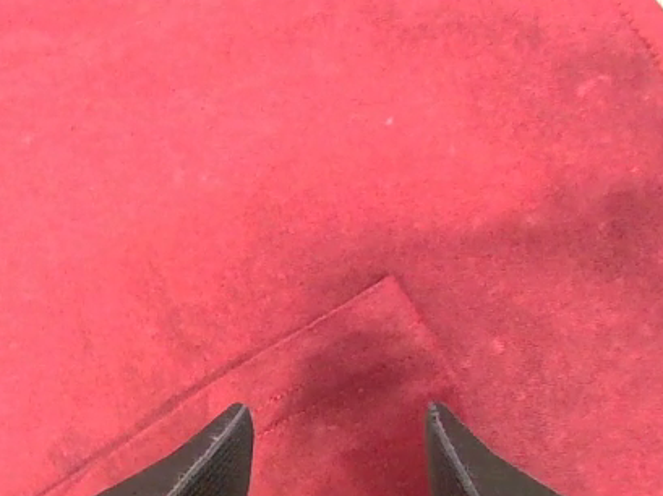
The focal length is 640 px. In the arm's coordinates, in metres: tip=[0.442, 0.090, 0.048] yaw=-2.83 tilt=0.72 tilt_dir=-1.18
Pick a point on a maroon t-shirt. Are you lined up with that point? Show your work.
Maroon t-shirt: at (245, 156)
Going straight down, the gripper lands at: (346, 388)
Error right in the picture ≈ -0.026 m
Error up in the picture ≈ 0.063 m
Picture right, in the arm's axes = (cos(yaw), sin(yaw)) = (cos(-2.83), sin(-2.83)) = (-0.952, -0.307)
Picture up, in the arm's axes = (-sin(yaw), cos(yaw)) = (0.307, -0.952)
Move = error right × picture right + error up × picture up = -0.026 × (-0.952, -0.307) + 0.063 × (0.307, -0.952) = (0.044, -0.052) m
Target = tip + move = (0.442, 0.090) + (0.044, -0.052) = (0.486, 0.038) m
Distance to move = √(0.044² + (-0.052)²) = 0.068 m
Lined up (within 0.02 m)? 0.068 ≥ 0.02, so no
